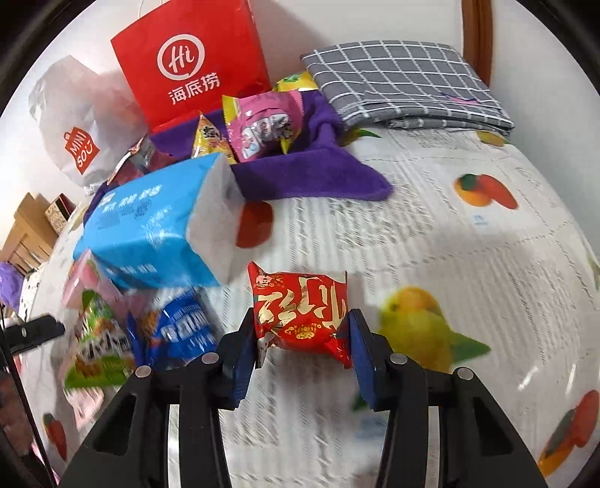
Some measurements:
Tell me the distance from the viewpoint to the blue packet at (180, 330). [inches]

4.6

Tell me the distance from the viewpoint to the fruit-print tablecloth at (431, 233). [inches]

6.0

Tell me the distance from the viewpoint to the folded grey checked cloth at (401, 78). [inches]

10.6

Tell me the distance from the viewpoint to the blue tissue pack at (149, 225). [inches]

4.6

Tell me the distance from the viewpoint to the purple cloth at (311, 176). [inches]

7.0

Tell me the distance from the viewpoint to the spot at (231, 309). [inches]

5.6

